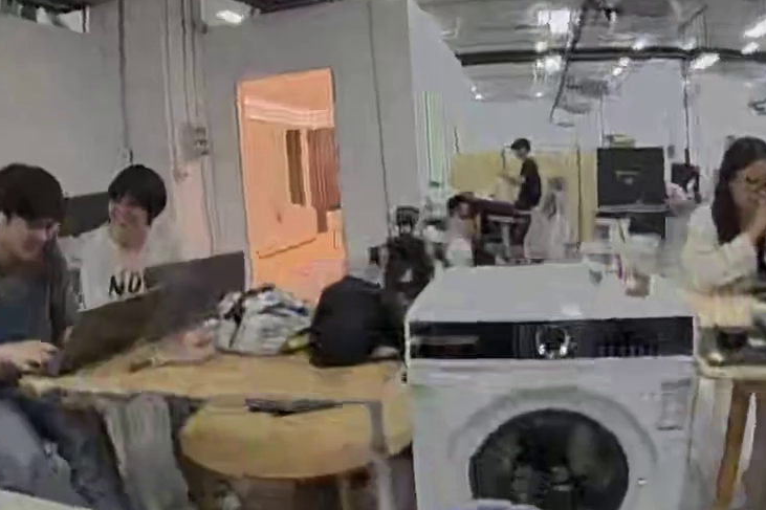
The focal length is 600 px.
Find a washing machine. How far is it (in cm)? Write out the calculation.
Location: (553, 402)
Edge pixels: (410, 401), (695, 401)
Apparent size = 695 - 410 = 285 px
Actual size ≈ 59.3 cm
Distance = focal length × actual size / apparent size = 600 × 59.3 / 285 = 124.8 cm
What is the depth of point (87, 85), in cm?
517.5
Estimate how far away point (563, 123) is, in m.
7.582
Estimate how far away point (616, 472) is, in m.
1.226
